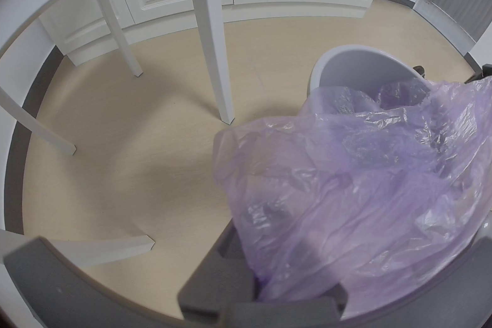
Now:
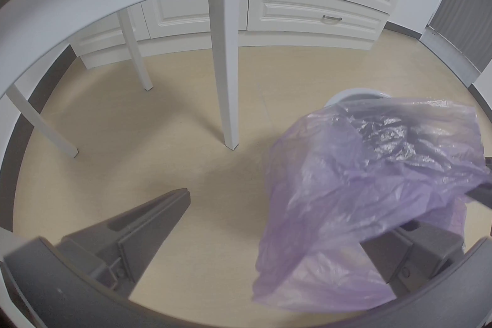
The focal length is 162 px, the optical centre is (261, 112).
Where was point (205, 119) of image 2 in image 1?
[198, 97]
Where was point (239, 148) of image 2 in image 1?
[235, 122]
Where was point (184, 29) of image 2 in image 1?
[168, 10]
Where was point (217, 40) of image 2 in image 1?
[198, 4]
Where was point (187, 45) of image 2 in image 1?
[173, 26]
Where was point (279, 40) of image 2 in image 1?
[268, 12]
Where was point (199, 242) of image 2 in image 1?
[204, 220]
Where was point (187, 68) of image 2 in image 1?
[176, 49]
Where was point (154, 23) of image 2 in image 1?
[137, 7]
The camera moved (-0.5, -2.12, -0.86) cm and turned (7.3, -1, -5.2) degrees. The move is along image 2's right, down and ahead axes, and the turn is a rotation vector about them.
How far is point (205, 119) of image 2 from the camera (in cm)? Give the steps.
Match in image 1: (198, 97)
Lens distortion: small
With the camera's turn undone = (198, 97) rotated by (-7.3, 1, 5.2) degrees = (202, 112)
Parallax in y = 112 − 119 = -7 px, too small to triangulate
Depth ≈ 44.2 cm
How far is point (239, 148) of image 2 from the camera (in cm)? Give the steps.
Match in image 1: (235, 122)
Lens distortion: small
With the camera's turn undone = (235, 122) rotated by (-7.3, 1, 5.2) degrees = (236, 141)
Parallax in y = 141 − 148 = -7 px, too small to triangulate
Depth ≈ 39.9 cm
